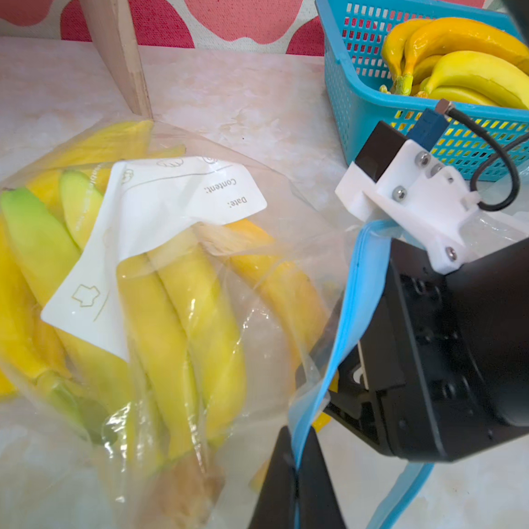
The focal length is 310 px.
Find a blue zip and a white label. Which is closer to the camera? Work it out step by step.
Blue zip: at (343, 319), depth ≈ 9.5 cm
White label: at (158, 205), depth ≈ 17.4 cm
Compare the depths: 9.5 < 17.4
Answer: blue zip
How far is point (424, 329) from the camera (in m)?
0.10
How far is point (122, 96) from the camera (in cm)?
37.3
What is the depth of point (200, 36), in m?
0.49
